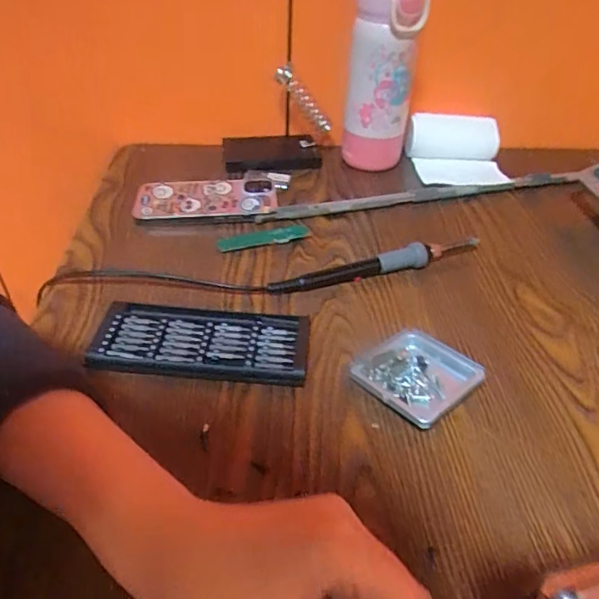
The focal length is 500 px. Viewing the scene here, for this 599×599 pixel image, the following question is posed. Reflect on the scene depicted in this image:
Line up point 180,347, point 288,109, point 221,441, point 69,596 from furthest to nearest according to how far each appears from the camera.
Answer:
1. point 288,109
2. point 180,347
3. point 221,441
4. point 69,596

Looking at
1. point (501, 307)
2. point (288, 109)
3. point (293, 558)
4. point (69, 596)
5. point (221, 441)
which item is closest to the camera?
point (293, 558)

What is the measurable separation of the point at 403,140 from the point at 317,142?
0.319ft

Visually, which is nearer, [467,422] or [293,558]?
[293,558]

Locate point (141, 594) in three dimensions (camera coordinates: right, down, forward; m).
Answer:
(-0.060, 0.112, 0.189)

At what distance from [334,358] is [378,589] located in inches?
8.08

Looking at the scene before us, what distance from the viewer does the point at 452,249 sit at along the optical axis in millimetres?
446

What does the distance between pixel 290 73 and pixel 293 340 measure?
29.7 cm

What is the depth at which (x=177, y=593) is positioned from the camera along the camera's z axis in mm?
179

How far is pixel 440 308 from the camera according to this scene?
16.12 inches

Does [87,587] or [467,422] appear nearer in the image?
[87,587]

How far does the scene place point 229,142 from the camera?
59.5 cm

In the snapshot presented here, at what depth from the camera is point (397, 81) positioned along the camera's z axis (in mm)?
473

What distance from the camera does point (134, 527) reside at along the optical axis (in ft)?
0.675

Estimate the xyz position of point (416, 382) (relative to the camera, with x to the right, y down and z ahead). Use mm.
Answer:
(80, 56, 340)

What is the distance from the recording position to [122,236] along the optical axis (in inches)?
19.38

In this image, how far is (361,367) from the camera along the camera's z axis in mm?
348

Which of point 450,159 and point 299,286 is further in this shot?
point 450,159

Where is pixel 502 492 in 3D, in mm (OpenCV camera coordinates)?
(121, 115, 296)

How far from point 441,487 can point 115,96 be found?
56.3 cm

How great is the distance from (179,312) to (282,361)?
0.096 meters

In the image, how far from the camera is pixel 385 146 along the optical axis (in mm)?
542

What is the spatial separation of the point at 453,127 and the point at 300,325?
32.4cm
